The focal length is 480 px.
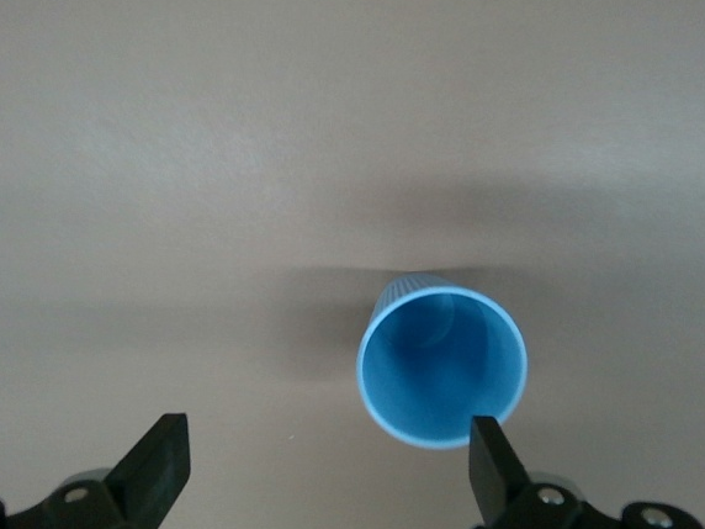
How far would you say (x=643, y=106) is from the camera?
11.84 inches

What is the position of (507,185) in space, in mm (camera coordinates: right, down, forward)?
(101, -52, 310)

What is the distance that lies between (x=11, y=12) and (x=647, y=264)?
1.432 feet

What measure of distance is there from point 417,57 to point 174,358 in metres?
0.256

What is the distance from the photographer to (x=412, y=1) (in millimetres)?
290

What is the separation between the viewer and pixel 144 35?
0.293m

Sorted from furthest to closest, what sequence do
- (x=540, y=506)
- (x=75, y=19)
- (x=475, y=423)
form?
(x=75, y=19) > (x=475, y=423) > (x=540, y=506)

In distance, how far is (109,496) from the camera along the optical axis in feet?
0.344

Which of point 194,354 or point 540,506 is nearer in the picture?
point 540,506

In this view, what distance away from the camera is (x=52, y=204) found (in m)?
0.311

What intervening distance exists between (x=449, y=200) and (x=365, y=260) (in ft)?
0.222

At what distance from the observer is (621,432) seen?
342 mm

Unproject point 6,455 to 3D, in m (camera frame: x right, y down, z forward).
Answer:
(-0.247, 0.137, 0.343)

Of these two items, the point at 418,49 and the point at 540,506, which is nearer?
the point at 540,506

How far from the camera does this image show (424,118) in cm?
30.2

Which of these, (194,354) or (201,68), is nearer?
(201,68)

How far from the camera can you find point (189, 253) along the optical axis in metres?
0.317

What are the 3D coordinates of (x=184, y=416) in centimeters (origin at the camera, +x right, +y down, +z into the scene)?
(-5.3, 4.7, 15.0)

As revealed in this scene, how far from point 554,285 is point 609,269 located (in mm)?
39

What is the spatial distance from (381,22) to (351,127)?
2.58 inches

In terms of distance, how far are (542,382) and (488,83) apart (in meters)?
0.207

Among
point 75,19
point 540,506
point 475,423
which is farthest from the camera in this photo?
point 75,19

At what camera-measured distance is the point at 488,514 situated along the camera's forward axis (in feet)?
0.413
